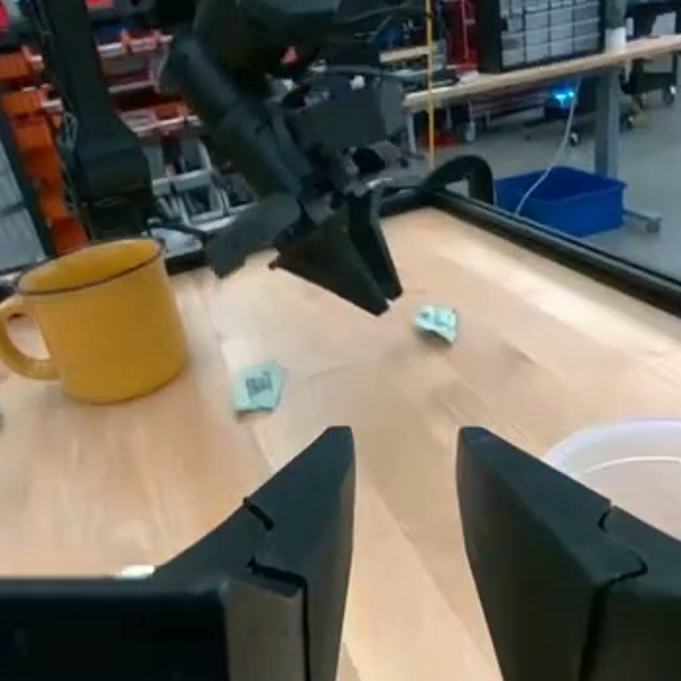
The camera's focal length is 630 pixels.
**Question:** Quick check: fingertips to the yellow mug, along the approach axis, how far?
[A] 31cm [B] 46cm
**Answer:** [A] 31cm

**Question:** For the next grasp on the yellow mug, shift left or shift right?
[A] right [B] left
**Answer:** [B] left

